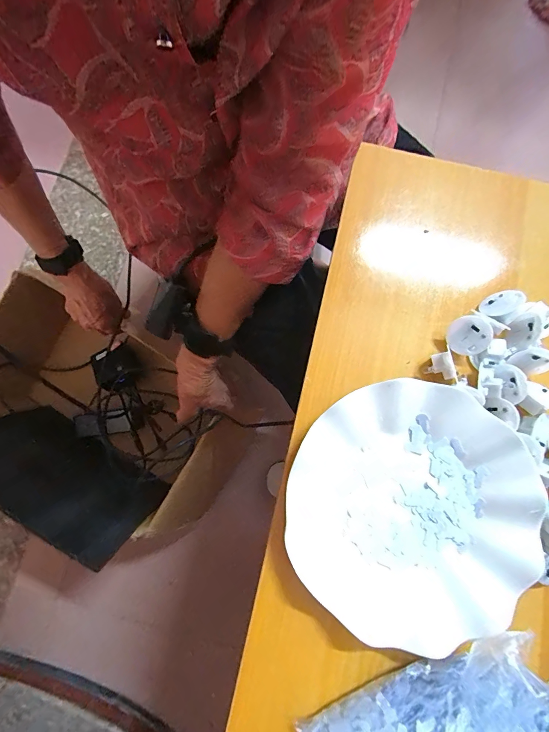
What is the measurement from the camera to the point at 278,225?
291mm

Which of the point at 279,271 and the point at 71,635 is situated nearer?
the point at 279,271

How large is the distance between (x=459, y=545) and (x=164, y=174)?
1.323 ft

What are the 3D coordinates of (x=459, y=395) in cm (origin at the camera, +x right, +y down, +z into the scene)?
(14.2, 2.3, 25.9)

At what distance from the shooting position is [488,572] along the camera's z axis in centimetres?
24.6

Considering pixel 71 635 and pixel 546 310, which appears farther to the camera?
pixel 71 635

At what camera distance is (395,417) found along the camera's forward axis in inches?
10.56

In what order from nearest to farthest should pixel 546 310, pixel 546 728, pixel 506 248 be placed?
1. pixel 546 728
2. pixel 546 310
3. pixel 506 248

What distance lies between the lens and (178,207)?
1.120 ft

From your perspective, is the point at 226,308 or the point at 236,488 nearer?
the point at 226,308

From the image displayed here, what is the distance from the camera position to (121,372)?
0.67 metres

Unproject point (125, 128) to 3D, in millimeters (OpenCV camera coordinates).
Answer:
(-116, -184, 261)

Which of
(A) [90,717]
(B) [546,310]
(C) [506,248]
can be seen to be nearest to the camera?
(B) [546,310]

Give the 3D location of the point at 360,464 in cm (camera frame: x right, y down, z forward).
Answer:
(6.8, 7.9, 26.7)

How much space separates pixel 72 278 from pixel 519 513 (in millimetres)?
585

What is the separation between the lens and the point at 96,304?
519 mm

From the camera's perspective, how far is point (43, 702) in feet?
2.04

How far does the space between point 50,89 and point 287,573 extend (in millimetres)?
380

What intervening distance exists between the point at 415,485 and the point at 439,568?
2.39 inches

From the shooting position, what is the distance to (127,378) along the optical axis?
2.209ft

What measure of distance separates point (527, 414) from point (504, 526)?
0.289 ft

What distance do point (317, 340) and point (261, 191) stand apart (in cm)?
13.2

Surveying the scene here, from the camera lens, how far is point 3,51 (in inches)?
7.76
